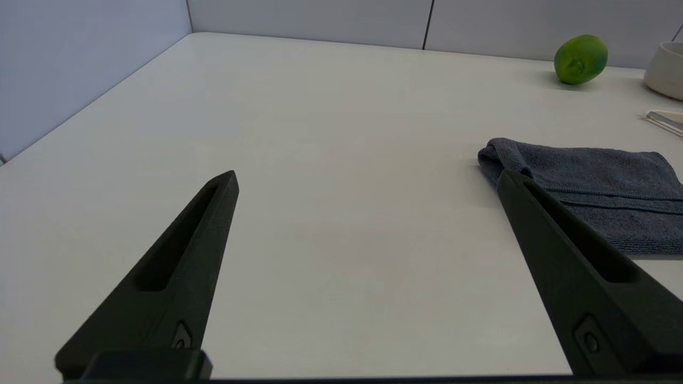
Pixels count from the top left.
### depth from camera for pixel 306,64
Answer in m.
~0.51 m.

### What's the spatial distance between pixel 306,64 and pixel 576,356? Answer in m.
~0.50 m.

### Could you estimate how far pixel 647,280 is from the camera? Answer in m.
~0.07 m.

